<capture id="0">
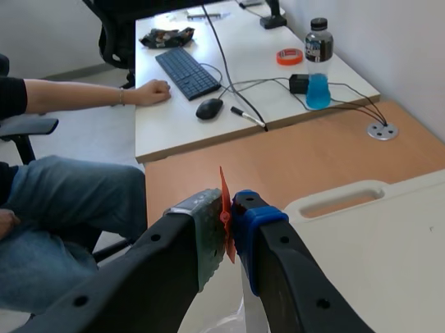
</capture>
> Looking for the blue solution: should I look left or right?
right
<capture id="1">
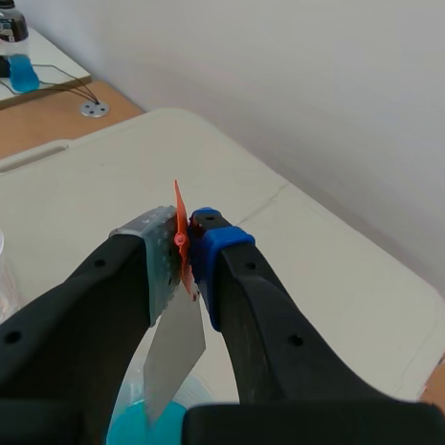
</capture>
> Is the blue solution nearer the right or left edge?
left
